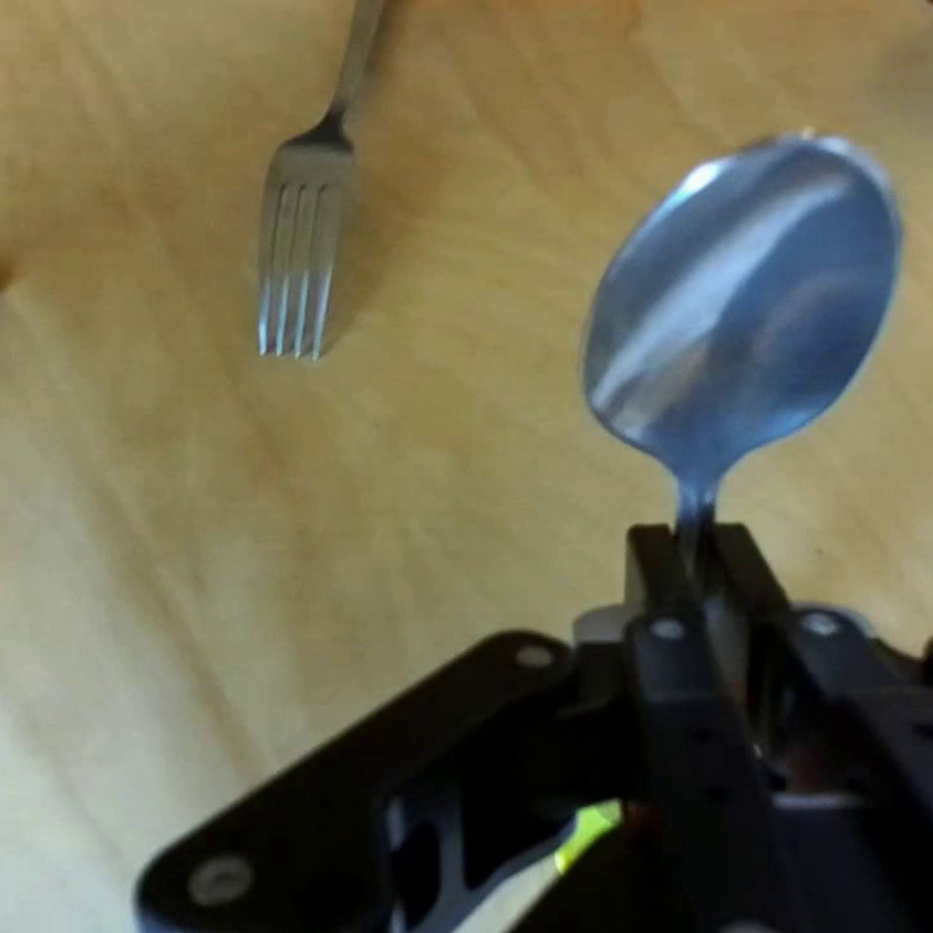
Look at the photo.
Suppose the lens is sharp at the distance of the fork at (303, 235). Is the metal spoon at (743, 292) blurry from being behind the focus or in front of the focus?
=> in front of the focus
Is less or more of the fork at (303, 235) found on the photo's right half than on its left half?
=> less
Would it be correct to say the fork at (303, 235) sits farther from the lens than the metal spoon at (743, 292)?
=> yes
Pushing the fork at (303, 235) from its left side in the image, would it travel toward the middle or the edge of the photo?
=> the middle
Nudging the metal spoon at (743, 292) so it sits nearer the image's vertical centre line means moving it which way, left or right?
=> left
